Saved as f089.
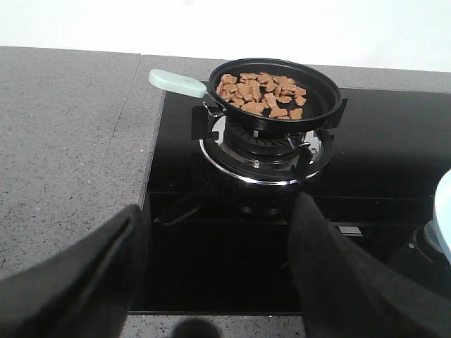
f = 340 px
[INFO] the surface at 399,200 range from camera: 41.6 centimeters
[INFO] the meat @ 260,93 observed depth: 44.9 centimeters
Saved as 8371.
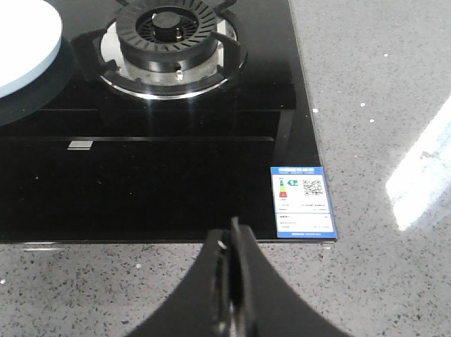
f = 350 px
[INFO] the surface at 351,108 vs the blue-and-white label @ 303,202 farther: The surface at 351,108
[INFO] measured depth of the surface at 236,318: 9.5 centimeters
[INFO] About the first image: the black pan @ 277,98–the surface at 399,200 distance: 19.1 centimeters
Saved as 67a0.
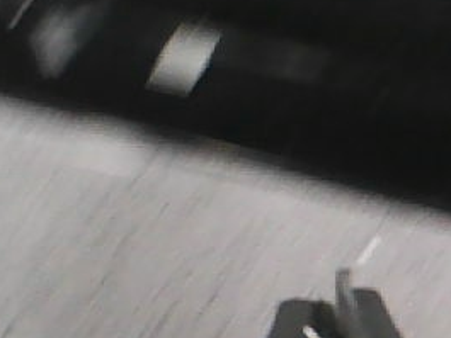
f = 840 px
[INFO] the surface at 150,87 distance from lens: 32.8 centimeters
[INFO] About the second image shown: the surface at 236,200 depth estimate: 28.8 centimeters
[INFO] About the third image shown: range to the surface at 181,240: 29.2 centimeters
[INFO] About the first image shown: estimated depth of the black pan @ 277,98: 44.6 centimeters
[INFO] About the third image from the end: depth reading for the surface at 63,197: 38.4 centimeters
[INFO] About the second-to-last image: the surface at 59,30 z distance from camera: 38.3 centimeters
